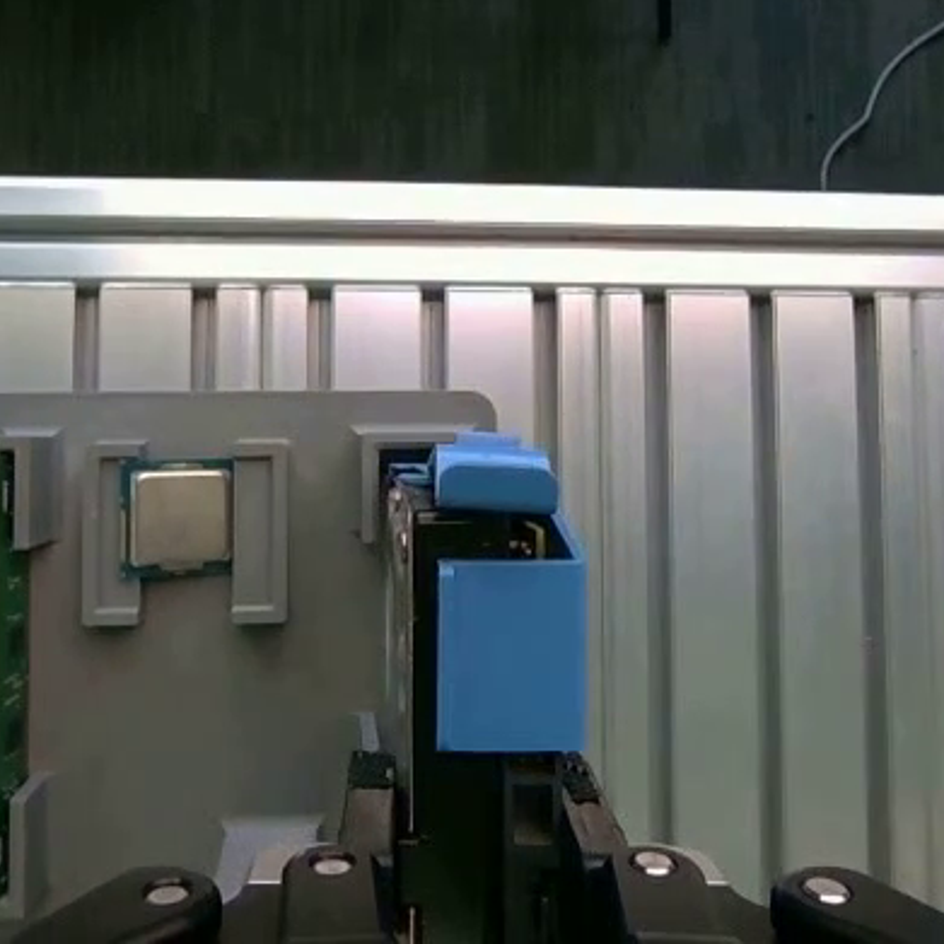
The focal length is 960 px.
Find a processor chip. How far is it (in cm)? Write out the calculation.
Pixel: (172, 520)
Edges: (179, 467), (179, 573)
Apparent size = 573 − 467 = 106 px
True size ≈ 3.4 cm
Depth = focal length × true size ÷ apparent size = 960 × 3.4 ÷ 106 = 30.8 cm
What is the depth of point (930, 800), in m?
0.336
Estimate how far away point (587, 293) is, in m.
0.340
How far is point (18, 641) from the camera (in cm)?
29.8
